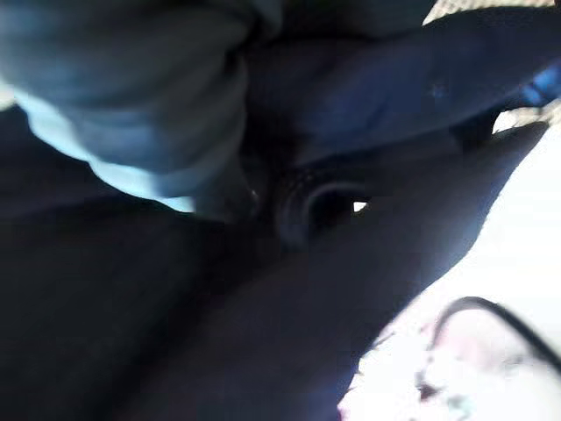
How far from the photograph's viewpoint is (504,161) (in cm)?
9.9

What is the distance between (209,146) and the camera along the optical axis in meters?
0.073

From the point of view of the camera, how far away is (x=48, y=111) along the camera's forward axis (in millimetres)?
55

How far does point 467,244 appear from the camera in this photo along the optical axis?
9.8 cm

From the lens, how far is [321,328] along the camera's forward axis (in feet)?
0.251

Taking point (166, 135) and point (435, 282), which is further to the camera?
point (435, 282)

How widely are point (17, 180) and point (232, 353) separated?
3.80 inches

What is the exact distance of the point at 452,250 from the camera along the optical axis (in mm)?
95

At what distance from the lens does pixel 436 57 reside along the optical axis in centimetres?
10.4

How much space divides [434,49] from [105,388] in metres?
0.154

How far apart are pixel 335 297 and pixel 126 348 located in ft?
0.204

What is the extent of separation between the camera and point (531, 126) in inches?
4.12

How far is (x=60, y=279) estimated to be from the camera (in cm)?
9.0

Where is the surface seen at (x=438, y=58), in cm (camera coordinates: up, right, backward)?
(6.2, 6.5, -10.5)

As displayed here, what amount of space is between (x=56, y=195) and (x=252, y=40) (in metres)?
0.087

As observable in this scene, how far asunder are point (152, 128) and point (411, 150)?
101 mm

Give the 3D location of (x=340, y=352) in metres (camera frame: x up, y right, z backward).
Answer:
(-0.034, 0.020, -0.075)

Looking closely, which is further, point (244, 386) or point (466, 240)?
point (466, 240)

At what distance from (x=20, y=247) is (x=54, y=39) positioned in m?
0.080

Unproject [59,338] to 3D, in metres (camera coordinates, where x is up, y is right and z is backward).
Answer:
(-0.033, -0.060, -0.080)

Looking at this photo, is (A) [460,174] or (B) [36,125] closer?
(B) [36,125]
